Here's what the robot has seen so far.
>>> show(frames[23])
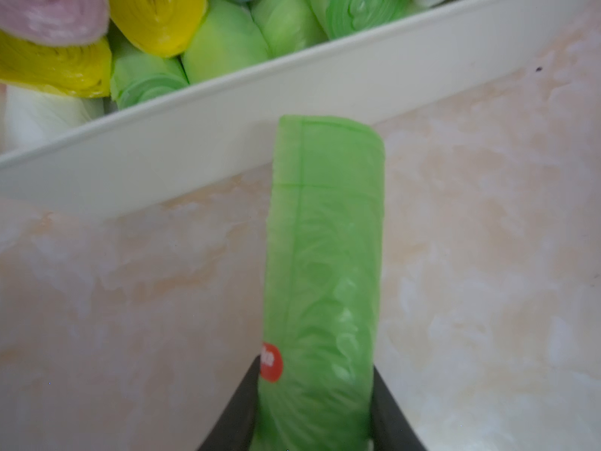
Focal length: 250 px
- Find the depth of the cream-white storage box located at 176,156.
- 122 millimeters
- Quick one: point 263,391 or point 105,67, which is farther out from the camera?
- Point 105,67
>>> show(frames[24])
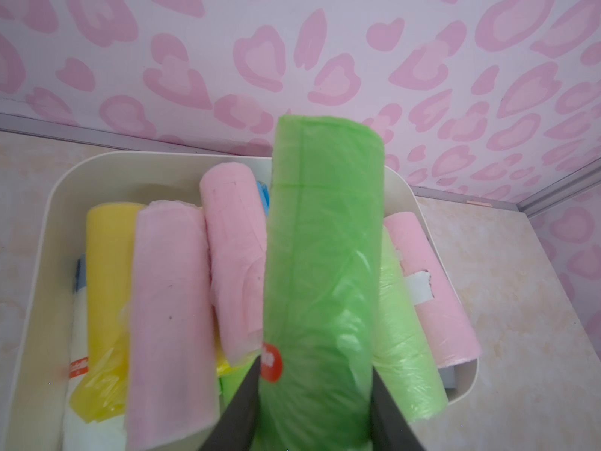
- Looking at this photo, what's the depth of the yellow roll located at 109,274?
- 182 millimeters
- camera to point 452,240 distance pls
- 422 millimeters
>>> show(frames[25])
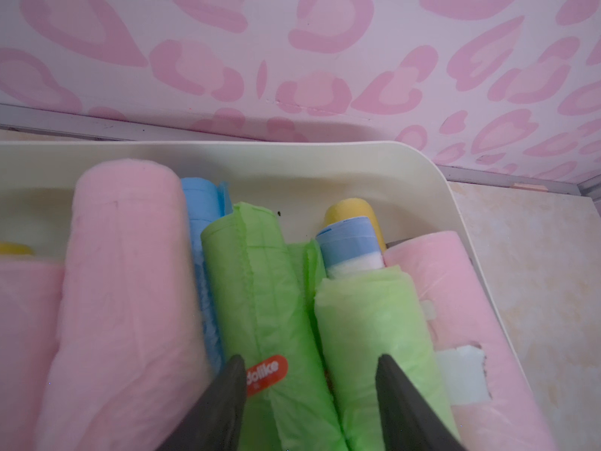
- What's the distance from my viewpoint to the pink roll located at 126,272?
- 97 millimeters
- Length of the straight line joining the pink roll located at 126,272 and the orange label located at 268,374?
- 66 millimeters
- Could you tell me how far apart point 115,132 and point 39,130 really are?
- 56 millimeters
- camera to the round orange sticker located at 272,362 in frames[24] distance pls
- 67 millimeters
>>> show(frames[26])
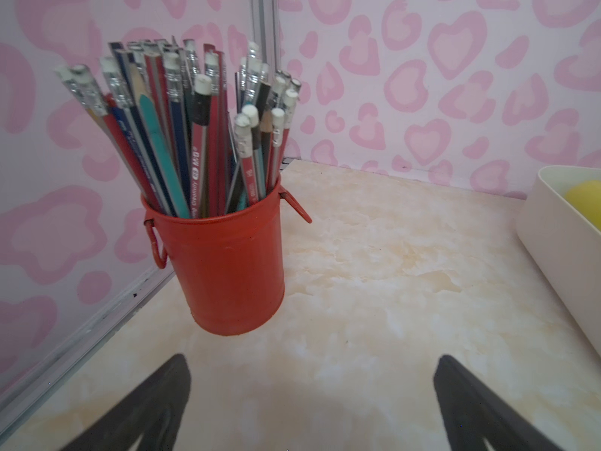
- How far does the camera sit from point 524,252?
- 291 millimeters
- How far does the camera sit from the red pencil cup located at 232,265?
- 178 millimeters
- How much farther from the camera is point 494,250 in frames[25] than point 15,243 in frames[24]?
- 67 millimeters
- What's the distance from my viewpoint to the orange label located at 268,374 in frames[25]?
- 104 millimeters
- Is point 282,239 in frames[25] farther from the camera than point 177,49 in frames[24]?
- No
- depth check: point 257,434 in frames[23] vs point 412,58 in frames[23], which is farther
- Point 412,58 in frames[23]
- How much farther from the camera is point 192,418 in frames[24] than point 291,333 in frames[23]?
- 62 millimeters
